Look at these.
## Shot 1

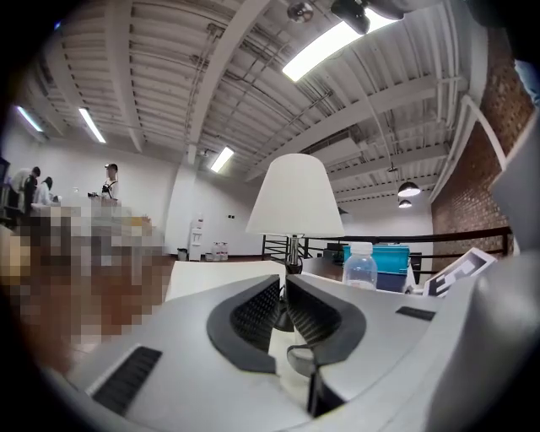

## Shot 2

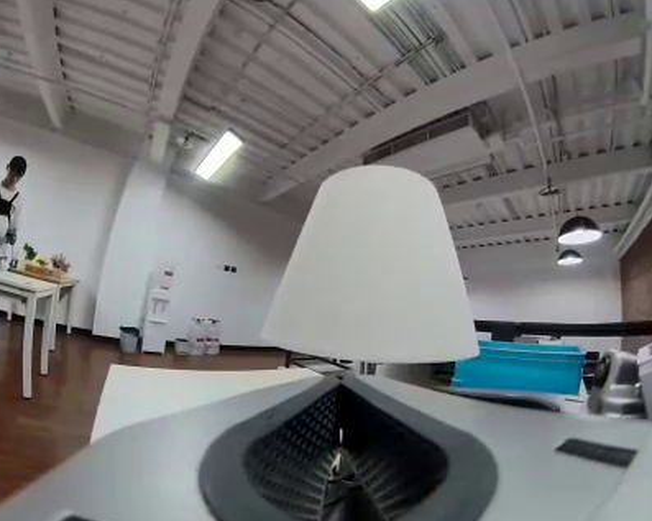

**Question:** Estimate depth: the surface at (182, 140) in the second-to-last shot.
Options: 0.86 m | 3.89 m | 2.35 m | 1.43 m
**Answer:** 2.35 m

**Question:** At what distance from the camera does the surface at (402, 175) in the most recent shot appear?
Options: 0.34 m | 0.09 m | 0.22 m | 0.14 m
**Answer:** 0.22 m

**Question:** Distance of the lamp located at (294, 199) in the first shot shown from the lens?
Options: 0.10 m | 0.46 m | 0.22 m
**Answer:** 0.22 m

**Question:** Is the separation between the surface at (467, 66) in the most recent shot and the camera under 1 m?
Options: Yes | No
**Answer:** No

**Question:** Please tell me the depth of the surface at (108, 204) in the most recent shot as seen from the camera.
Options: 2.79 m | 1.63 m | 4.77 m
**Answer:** 2.79 m

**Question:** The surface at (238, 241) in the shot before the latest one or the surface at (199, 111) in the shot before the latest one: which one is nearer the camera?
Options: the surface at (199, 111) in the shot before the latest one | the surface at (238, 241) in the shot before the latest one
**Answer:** the surface at (199, 111) in the shot before the latest one

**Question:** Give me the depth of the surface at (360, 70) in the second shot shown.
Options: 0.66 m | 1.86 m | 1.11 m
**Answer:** 1.86 m

